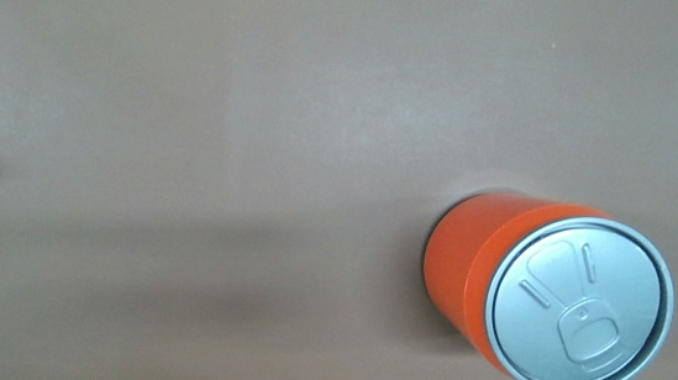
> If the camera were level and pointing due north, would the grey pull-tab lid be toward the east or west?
east
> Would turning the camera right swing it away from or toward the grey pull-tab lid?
toward
